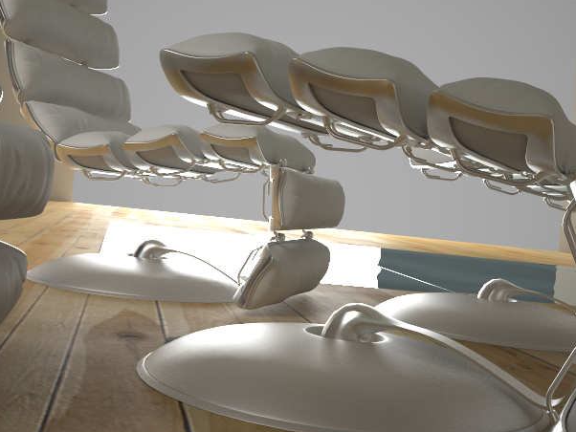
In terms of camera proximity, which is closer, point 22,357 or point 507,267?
point 22,357

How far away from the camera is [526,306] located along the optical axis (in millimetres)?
1860

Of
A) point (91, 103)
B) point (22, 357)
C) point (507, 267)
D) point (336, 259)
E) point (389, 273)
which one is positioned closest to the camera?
point (22, 357)

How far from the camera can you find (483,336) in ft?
5.53

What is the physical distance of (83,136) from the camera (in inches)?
70.4

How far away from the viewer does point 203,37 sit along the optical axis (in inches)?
38.0

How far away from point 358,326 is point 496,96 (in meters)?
0.42

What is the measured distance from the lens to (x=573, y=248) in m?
0.88

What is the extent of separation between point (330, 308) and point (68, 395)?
107cm

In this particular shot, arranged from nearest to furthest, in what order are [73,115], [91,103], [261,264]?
[261,264] → [73,115] → [91,103]

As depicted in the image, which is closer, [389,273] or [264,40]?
[264,40]

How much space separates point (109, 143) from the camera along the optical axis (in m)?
1.76

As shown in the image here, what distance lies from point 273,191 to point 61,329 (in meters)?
0.52

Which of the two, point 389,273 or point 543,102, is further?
point 389,273

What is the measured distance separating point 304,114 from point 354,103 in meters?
0.15

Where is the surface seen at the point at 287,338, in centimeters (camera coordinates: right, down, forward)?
(0, 16, 110)

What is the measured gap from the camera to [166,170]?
6.28ft

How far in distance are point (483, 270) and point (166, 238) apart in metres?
1.46

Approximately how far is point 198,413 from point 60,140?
102cm

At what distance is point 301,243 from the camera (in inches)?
79.2

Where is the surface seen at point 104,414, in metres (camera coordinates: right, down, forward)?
(-0.19, 0.20, 0.89)

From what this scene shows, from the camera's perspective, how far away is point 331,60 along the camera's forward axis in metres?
0.89

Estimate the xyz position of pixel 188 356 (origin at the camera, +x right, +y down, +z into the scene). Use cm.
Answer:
(-12, 17, 106)
